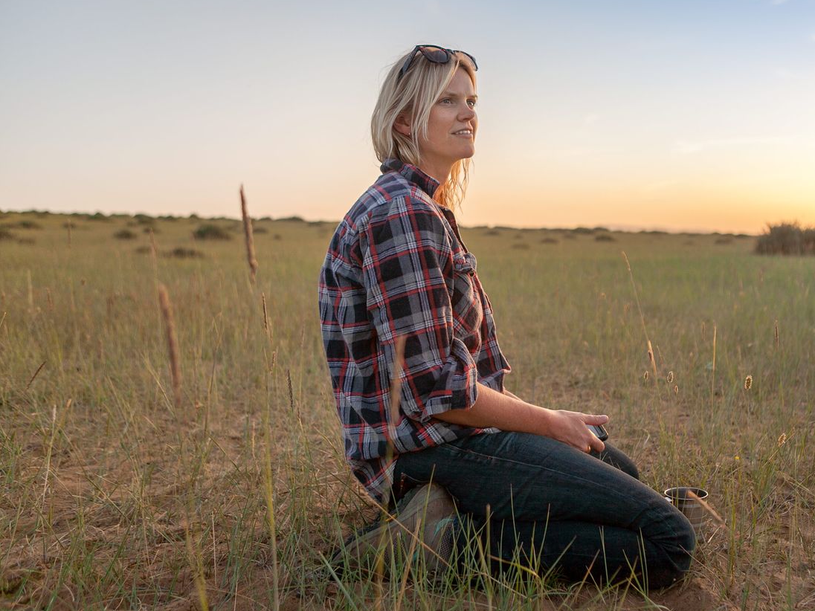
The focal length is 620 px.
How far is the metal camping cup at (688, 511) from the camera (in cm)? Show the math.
Endpoints: (666, 489), (703, 536)
True size ≈ 23.4 cm
Apparent size = sqrt((703 - 666)^2 + (536 - 489)^2) = 60 px
Depth = focal length * true size / apparent size = 620 * 23.4 / 60 = 241.8 cm
